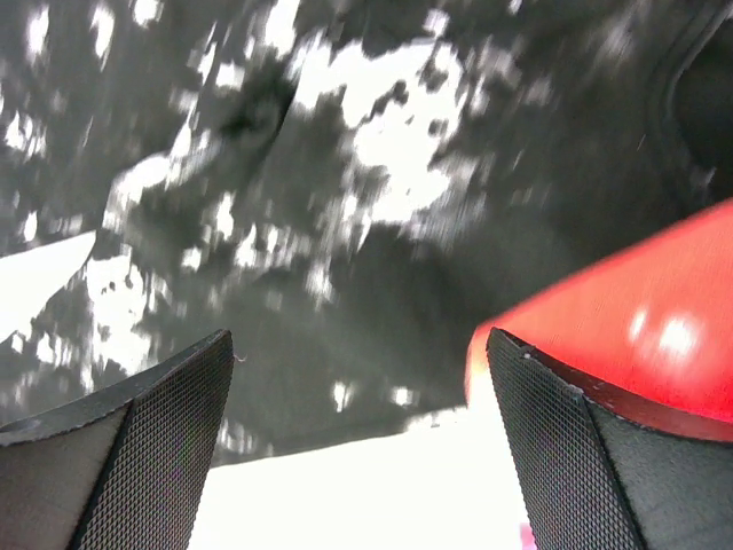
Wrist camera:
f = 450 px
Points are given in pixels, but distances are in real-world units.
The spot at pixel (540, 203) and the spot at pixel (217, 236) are 185 millimetres apart.
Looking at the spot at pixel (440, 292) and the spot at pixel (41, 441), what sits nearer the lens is the spot at pixel (41, 441).
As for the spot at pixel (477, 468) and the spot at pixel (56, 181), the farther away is the spot at pixel (56, 181).
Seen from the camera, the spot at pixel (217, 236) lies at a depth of 274 millimetres.
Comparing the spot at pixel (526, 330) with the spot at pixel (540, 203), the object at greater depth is the spot at pixel (540, 203).
